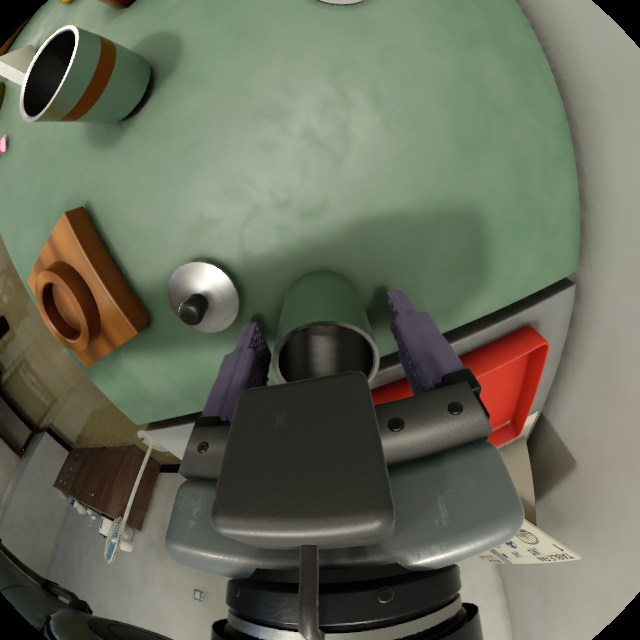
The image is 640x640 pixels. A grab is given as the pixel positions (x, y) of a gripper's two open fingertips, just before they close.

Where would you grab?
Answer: [[57, 137], [114, 22]]

